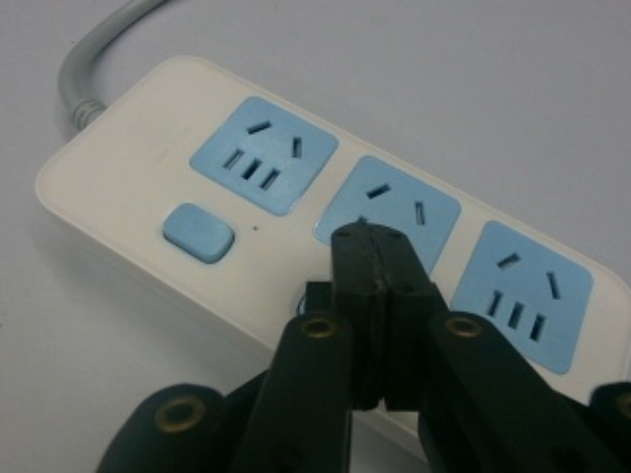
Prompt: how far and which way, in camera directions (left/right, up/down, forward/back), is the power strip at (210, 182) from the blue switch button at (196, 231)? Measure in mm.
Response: 1 mm to the right / 14 mm up / 9 mm forward

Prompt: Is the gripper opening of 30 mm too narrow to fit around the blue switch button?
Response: no

